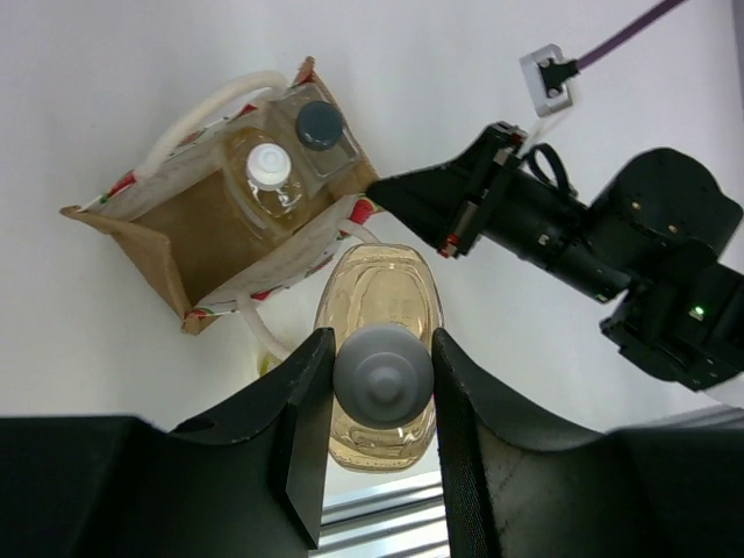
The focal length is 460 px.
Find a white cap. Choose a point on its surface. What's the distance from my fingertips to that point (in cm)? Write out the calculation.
Where the fingertips would meet: at (380, 338), depth ≈ 14.9 cm
White cap: at (270, 163), depth ≈ 31.9 cm
Ahead = object depth - fingertip depth = 31.9 - 14.9 = 17.0 cm
Right of the fingertips ≈ -7.7 cm
Down from the fingertips ≈ -10.1 cm
Distance = √(ahead² + right² + down²) = √(17.0² + (-7.7)² + (-10.1)²) = 21.2 cm
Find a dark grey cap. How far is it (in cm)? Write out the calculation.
Position in the image: (384, 372)
Opposite edges: (383, 324), (383, 428)
Apparent size = 428 - 324 = 104 px
Actual size ≈ 3.0 cm
Depth = focal length · actual size / apparent size = 460 · 3.0 / 104 = 13.3 cm
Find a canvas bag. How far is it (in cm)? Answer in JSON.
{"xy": [166, 214], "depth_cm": 46.5}
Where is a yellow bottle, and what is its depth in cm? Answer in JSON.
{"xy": [380, 284], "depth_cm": 17.5}
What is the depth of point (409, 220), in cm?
37.1
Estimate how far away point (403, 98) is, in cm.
55.8
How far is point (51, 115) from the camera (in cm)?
44.2
